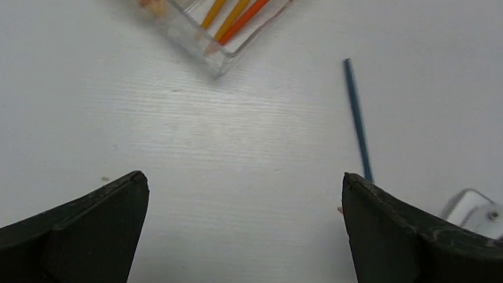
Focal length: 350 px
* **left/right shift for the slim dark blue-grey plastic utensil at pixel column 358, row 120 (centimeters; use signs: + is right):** +11.1
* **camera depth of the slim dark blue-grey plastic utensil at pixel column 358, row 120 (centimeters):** 36.5
